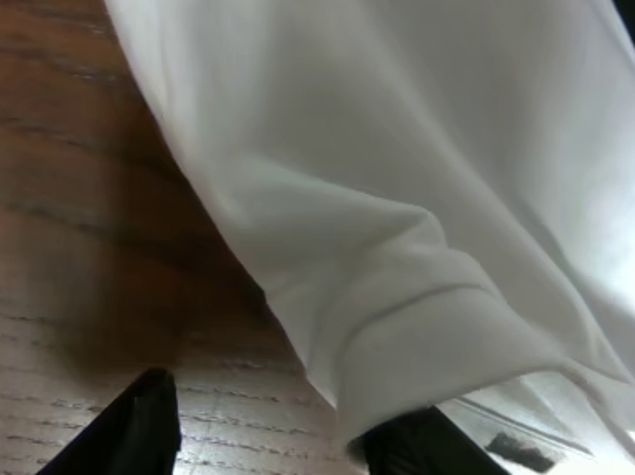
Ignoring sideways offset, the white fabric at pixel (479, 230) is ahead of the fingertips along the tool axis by 21 mm.
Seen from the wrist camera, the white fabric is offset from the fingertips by 41 mm to the right.
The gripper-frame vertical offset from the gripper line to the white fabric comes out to 22 mm up.
